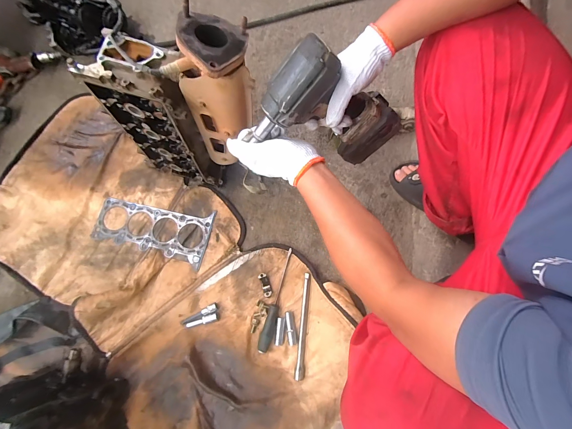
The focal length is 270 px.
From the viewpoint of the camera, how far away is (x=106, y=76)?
46.0cm

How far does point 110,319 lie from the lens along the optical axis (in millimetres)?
670

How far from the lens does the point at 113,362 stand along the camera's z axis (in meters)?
0.619

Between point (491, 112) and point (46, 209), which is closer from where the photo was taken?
point (491, 112)

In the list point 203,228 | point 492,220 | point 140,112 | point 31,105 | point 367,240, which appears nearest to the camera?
point 367,240

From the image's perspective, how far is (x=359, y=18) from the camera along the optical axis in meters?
0.930

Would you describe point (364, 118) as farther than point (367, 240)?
Yes

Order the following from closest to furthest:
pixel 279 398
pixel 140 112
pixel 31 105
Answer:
1. pixel 140 112
2. pixel 279 398
3. pixel 31 105

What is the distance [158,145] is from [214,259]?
319mm

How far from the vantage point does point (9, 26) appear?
2.795ft

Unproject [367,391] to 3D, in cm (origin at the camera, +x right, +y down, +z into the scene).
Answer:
(9.1, 19.7, 29.6)

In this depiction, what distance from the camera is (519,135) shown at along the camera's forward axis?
0.363 m

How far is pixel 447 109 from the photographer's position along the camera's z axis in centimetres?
39.2

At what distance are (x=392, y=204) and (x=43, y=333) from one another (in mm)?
984

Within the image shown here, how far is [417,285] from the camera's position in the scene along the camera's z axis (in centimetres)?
31.3

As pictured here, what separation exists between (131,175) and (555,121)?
91.3 centimetres

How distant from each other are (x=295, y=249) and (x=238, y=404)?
39.1cm

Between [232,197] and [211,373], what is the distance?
450 millimetres

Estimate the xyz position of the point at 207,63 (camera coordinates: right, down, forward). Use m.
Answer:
(-0.116, -0.224, 0.393)

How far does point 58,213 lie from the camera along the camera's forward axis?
2.444 feet

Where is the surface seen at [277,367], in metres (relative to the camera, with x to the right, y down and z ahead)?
(-0.021, 0.374, 0.647)

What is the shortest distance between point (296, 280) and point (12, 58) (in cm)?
110.4

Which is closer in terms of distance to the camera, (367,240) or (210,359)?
(367,240)
